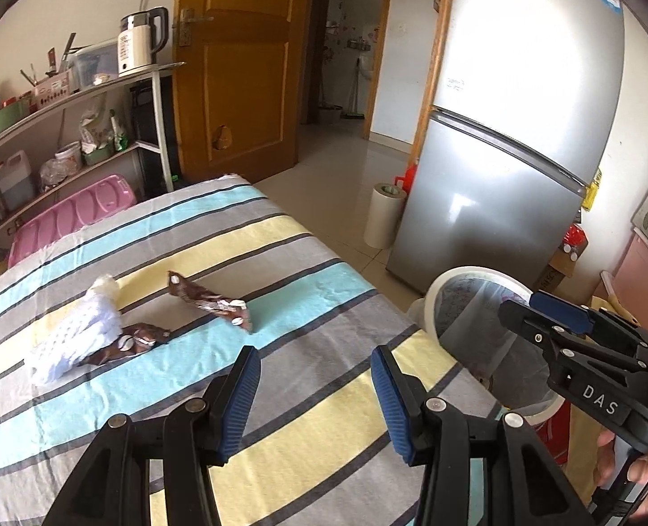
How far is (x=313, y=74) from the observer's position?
2.454 meters

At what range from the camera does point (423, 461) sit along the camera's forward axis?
6.0cm

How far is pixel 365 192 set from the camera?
156.4cm

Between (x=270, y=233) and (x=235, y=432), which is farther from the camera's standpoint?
(x=270, y=233)

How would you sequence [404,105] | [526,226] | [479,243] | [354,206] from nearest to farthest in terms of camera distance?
[526,226], [479,243], [354,206], [404,105]

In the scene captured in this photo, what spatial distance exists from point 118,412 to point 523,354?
0.519 m

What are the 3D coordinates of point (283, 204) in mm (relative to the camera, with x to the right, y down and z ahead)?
(-199, -293, 1347)

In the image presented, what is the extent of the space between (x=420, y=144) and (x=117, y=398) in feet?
4.462

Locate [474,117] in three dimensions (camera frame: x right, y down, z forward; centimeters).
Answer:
(38.5, -37.9, 55.9)

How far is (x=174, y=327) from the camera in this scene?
198 mm

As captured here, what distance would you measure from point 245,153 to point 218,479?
1.445 m

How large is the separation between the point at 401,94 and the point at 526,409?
2534 millimetres

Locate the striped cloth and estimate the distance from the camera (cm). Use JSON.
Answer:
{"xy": [276, 415], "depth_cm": 15.8}

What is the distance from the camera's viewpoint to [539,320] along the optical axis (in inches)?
5.09

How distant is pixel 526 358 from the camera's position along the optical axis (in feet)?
1.098

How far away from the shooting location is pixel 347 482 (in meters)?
0.127

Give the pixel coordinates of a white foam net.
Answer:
(77, 337)

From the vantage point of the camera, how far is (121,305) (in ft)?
0.670

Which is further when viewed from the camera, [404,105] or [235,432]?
[404,105]
